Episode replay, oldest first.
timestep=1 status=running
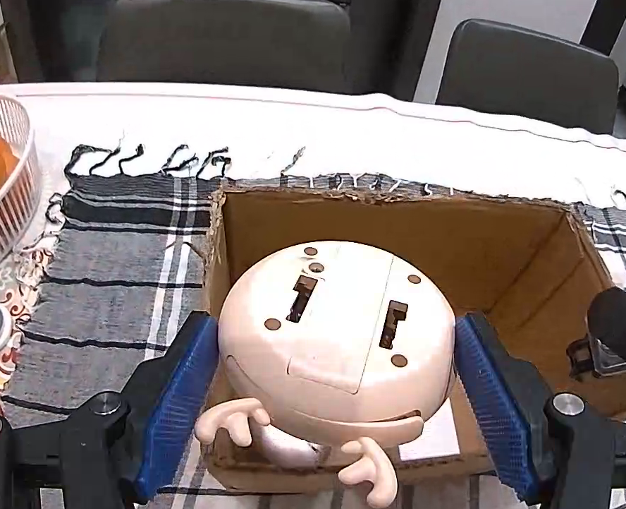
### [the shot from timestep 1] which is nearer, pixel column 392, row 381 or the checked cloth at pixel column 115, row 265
pixel column 392, row 381

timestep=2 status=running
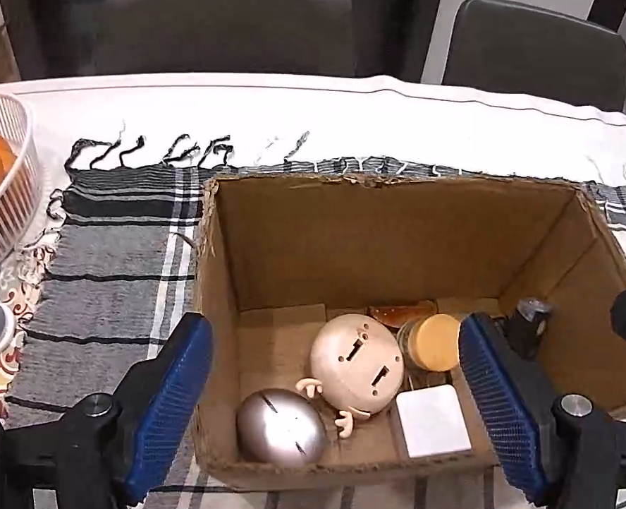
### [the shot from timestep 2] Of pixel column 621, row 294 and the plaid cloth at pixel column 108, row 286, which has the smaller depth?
pixel column 621, row 294

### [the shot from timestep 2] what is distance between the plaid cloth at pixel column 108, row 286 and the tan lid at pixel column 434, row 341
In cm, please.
26.9 centimetres

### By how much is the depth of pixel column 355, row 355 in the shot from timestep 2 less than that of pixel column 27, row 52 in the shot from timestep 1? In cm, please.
102.4 centimetres

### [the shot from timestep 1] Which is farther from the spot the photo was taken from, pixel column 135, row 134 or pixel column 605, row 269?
pixel column 135, row 134

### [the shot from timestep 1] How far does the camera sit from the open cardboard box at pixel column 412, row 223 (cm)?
26.2 centimetres

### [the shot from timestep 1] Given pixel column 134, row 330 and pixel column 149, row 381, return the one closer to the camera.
pixel column 149, row 381

